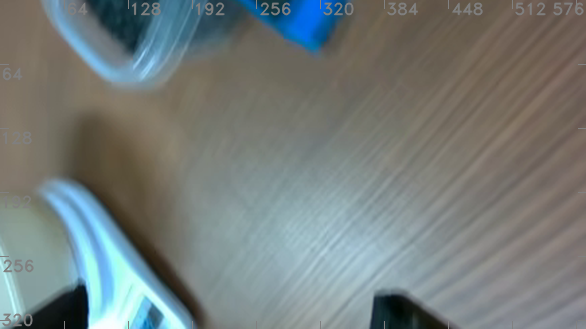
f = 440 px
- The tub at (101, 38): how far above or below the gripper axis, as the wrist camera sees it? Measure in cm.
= up by 2.7
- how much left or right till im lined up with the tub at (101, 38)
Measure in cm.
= left by 7.8
